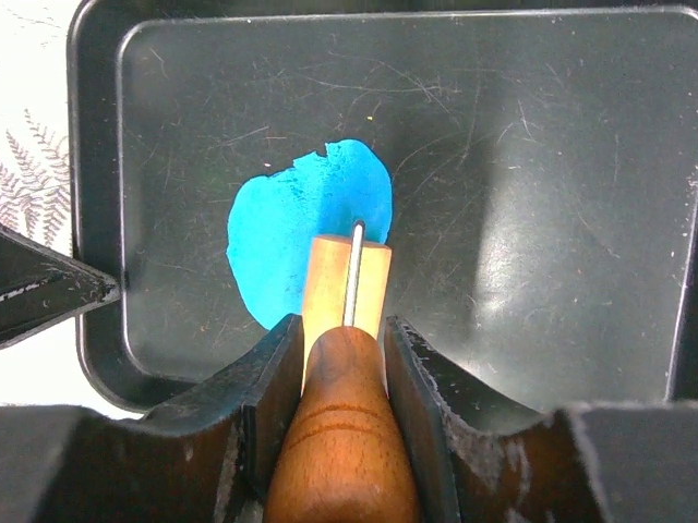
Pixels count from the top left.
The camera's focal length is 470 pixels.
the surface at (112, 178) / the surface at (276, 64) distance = 0.12m
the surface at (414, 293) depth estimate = 0.26m
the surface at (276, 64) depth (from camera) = 0.26m
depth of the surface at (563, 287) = 0.24m
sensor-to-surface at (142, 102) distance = 0.28m
